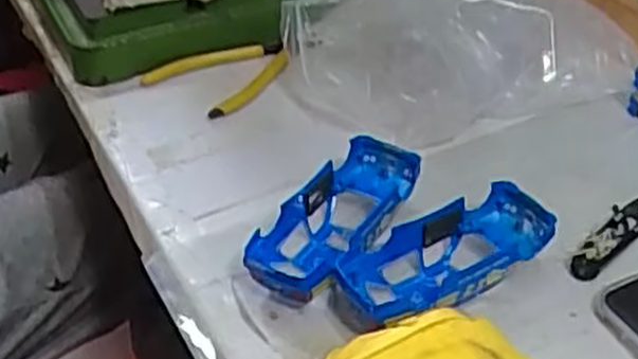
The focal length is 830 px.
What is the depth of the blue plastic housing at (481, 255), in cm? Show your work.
Edges: (336, 306), (550, 211)
Physical size ~ 13.7 cm
Size in the image = sqrt((550 - 336)**2 + (306 - 211)**2) = 234 px
Distance = focal length * physical size / size in the image = 830 * 13.7 / 234 = 48.6 cm
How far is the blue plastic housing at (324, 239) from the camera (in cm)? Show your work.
Edges: (262, 285), (409, 150)
Physical size ~ 12.3 cm
Size in the image = sqrt((409 - 262)**2 + (285 - 150)**2) = 200 px
Distance = focal length * physical size / size in the image = 830 * 12.3 / 200 = 51.0 cm
